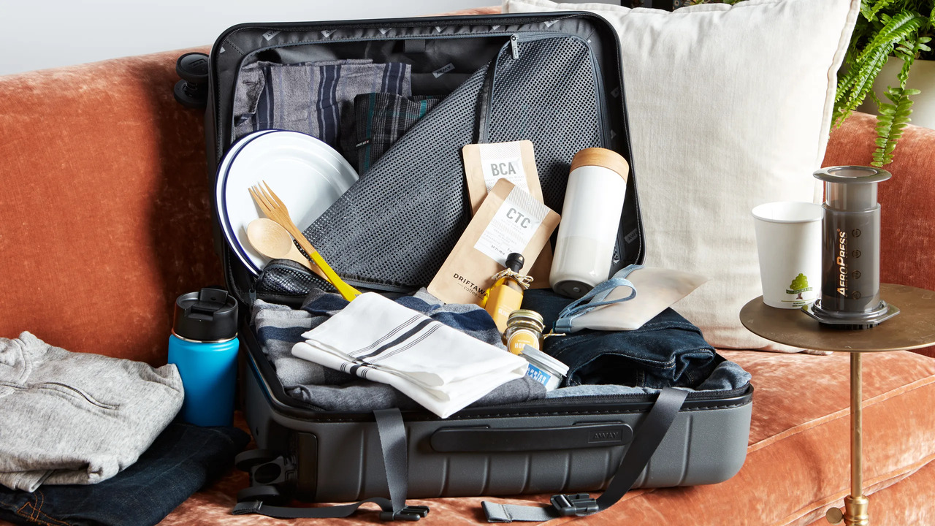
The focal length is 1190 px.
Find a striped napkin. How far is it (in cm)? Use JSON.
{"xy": [410, 353], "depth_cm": 116.9}
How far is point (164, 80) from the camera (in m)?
1.50
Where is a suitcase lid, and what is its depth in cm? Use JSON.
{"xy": [403, 31], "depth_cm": 151.2}
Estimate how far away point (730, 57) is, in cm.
153.0
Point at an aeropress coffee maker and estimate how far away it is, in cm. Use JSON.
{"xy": [851, 250], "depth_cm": 119.5}
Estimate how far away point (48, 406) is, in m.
1.15
